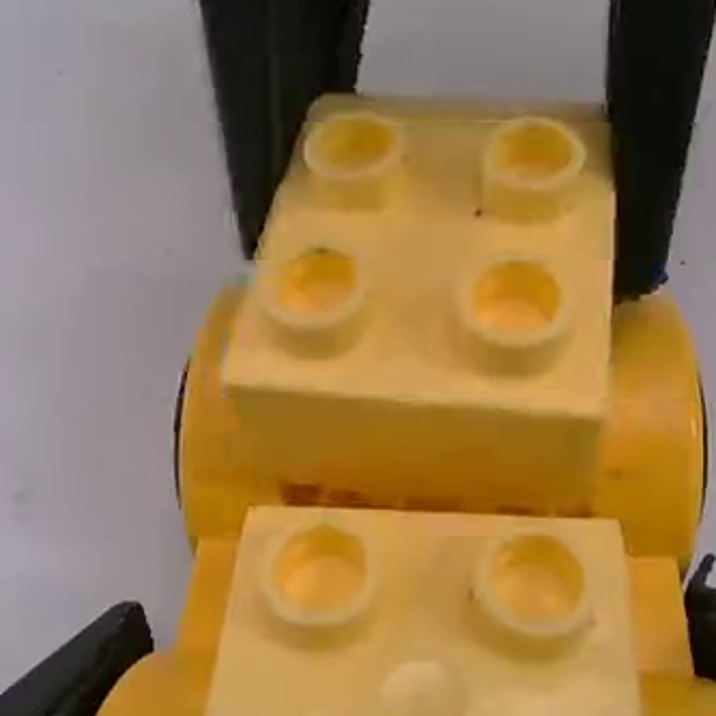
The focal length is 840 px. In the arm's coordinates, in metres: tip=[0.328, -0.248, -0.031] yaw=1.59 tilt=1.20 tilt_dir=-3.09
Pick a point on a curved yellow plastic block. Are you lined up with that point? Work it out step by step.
Curved yellow plastic block: pixel (424, 678)
Where the gripper would land if it went straight down: (416, 641)
Error right in the picture ≈ 0.003 m
Error up in the picture ≈ -0.015 m
Picture right, in the arm's axes = (cos(yaw), sin(yaw)) = (cos(1.59), sin(1.59)) = (-0.019, 1.000)
Picture up, in the arm's axes = (-sin(yaw), cos(yaw)) = (-1.000, -0.019)
Move = error right * picture right + error up * picture up = 0.003 * (-0.019, 1.000) + (-0.015) * (-1.000, -0.019) = (0.015, 0.003) m
Goal = tip + move = (0.328, -0.248) + (0.015, 0.003) = (0.343, -0.245) m
Length of the move = sqrt(0.015^2 + 0.003^2) = 0.015 m
Lined up (within 0.02 m)? 0.015 < 0.02, so yes
